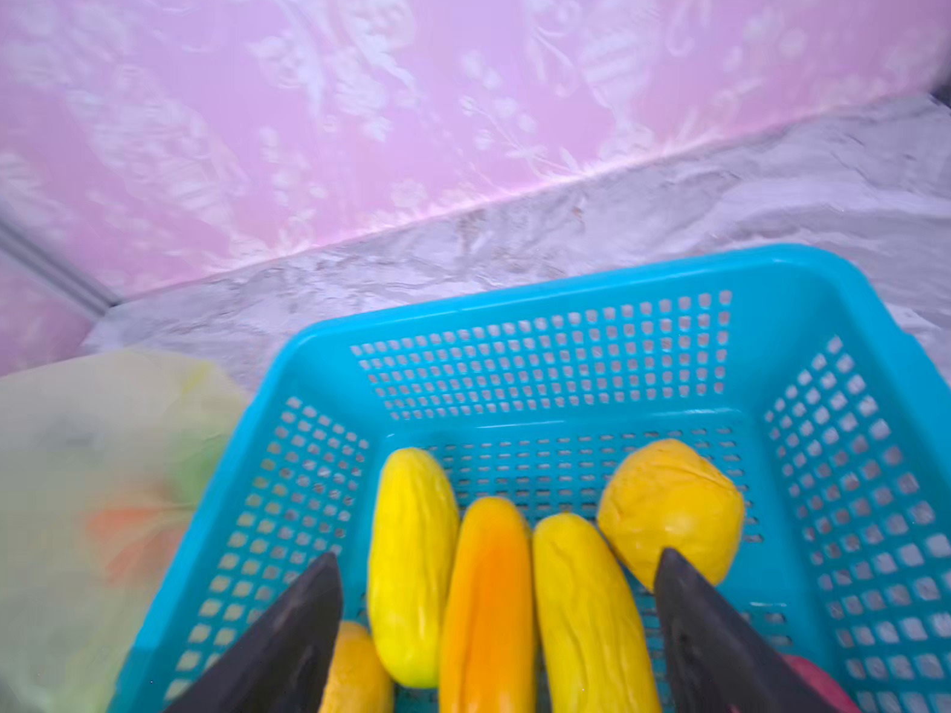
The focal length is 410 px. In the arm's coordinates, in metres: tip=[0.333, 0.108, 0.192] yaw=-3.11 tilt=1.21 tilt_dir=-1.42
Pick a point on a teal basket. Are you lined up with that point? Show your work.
Teal basket: at (899, 575)
Spot straight below the gripper: (579, 647)
Offset right in the image ≈ 0.131 m
Offset up in the image ≈ 0.015 m
Image right, in the arm's axes = (cos(yaw), sin(yaw)) = (cos(-3.11), sin(-3.11)) = (-1.000, -0.032)
Image up, in the arm's axes = (-sin(yaw), cos(yaw)) = (0.032, -1.000)
Move = offset right × image right + offset up × image up = 0.131 × (-1.000, -0.032) + 0.015 × (0.032, -1.000) = (-0.131, -0.019) m
Target = tip + move = (0.333, 0.108) + (-0.131, -0.019) = (0.202, 0.089) m
Distance to move = √((-0.131)² + (-0.019)²) = 0.132 m
Lined up (within 0.02 m)? 0.132 ≥ 0.02, so no
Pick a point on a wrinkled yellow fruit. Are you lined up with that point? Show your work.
Wrinkled yellow fruit: at (670, 503)
Spot straight below the gripper: (579, 647)
Offset right in the image ≈ 0.055 m
Offset up in the image ≈ 0.050 m
Image right, in the arm's axes = (cos(yaw), sin(yaw)) = (cos(-3.11), sin(-3.11)) = (-1.000, -0.032)
Image up, in the arm's axes = (-sin(yaw), cos(yaw)) = (0.032, -1.000)
Move = offset right × image right + offset up × image up = 0.055 × (-1.000, -0.032) + 0.050 × (0.032, -1.000) = (-0.053, -0.052) m
Target = tip + move = (0.333, 0.108) + (-0.053, -0.052) = (0.280, 0.056) m
Distance to move = √((-0.053)² + (-0.052)²) = 0.074 m
Lined up (within 0.02 m)? 0.074 ≥ 0.02, so no
